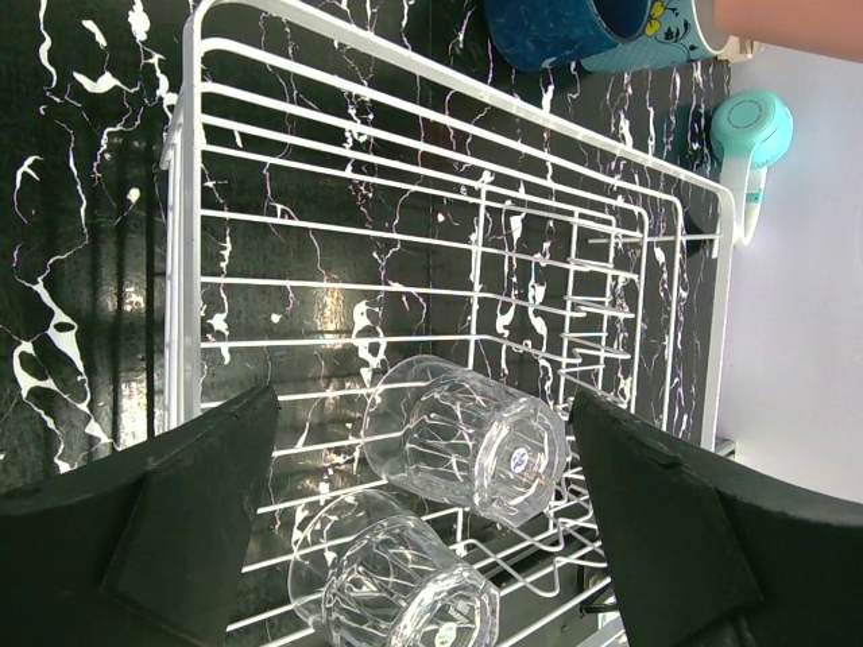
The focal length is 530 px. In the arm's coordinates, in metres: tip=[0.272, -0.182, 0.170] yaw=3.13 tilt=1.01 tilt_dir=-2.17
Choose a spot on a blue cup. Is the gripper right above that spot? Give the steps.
Blue cup: at (537, 34)
Going straight down, the gripper lands at: (219, 344)
Offset right in the image ≈ 0.198 m
Offset up in the image ≈ 0.202 m
Image right, in the arm's axes = (cos(yaw), sin(yaw)) = (cos(3.13), sin(3.13)) = (-1.000, 0.012)
Image up, in the arm's axes = (-sin(yaw), cos(yaw)) = (-0.012, -1.000)
Move = offset right × image right + offset up × image up = 0.198 × (-1.000, 0.012) + 0.202 × (-0.012, -1.000) = (-0.200, -0.200) m
New position = tip + move = (0.272, -0.182) + (-0.200, -0.200) = (0.072, -0.382) m
Distance to move = √((-0.200)² + (-0.200)²) = 0.283 m
Lined up (within 0.02 m)? 0.283 ≥ 0.02, so no
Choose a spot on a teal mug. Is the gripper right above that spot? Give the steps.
Teal mug: at (681, 34)
Going straight down, the gripper lands at: (219, 344)
Offset right in the image ≈ 0.296 m
Offset up in the image ≈ 0.216 m
Image right, in the arm's axes = (cos(yaw), sin(yaw)) = (cos(3.13), sin(3.13)) = (-1.000, 0.012)
Image up, in the arm's axes = (-sin(yaw), cos(yaw)) = (-0.012, -1.000)
Move = offset right × image right + offset up × image up = 0.296 × (-1.000, 0.012) + 0.216 × (-0.012, -1.000) = (-0.299, -0.212) m
New position = tip + move = (0.272, -0.182) + (-0.299, -0.212) = (-0.027, -0.394) m
Distance to move = √((-0.299)² + (-0.212)²) = 0.367 m
Lined up (within 0.02 m)? 0.367 ≥ 0.02, so no
